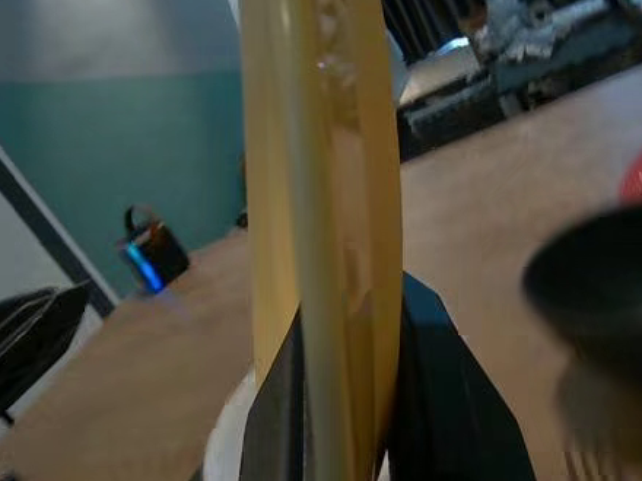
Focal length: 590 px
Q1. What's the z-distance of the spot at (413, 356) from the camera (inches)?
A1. 3.1 in

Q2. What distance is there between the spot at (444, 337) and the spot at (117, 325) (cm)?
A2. 71.3 cm

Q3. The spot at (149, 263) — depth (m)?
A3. 0.777 m

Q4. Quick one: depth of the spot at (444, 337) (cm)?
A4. 8.2 cm

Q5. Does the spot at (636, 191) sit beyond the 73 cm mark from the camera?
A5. no

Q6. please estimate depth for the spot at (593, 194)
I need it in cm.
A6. 40.0 cm

